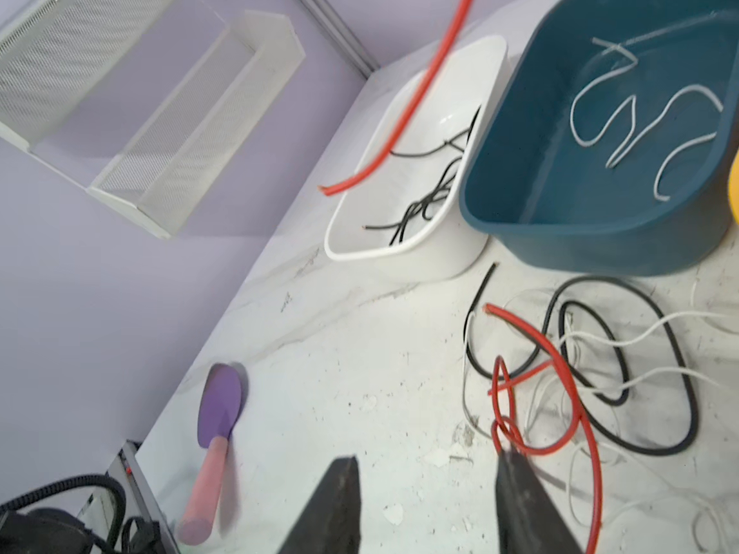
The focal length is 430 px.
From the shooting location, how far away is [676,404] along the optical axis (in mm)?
200

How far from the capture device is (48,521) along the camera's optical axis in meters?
0.365

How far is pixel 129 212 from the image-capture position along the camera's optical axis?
0.574m

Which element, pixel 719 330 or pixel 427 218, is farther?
pixel 427 218

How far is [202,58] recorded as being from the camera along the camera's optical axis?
0.678 meters

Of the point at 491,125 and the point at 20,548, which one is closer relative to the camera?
the point at 491,125

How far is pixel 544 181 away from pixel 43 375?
661mm

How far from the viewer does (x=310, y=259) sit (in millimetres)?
583

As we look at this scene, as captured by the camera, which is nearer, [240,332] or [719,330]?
[719,330]

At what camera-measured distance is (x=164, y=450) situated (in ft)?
1.943

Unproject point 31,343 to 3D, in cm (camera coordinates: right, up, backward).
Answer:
(-42.4, -7.4, -62.4)

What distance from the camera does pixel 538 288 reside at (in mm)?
294

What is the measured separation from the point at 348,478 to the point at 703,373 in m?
0.196

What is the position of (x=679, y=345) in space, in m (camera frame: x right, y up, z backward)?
(0.160, -0.033, -0.210)

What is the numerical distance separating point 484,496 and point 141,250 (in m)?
0.603

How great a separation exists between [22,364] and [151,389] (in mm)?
154

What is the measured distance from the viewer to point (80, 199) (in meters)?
0.635

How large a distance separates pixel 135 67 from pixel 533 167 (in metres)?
0.596

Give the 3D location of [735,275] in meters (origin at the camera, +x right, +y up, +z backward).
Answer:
(0.190, 0.000, -0.204)

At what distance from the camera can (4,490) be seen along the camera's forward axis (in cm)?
63.0

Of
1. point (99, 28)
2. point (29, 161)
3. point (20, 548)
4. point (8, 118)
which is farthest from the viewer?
point (29, 161)

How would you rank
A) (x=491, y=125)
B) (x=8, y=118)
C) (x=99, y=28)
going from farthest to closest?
(x=99, y=28)
(x=8, y=118)
(x=491, y=125)

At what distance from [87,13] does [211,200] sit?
286mm
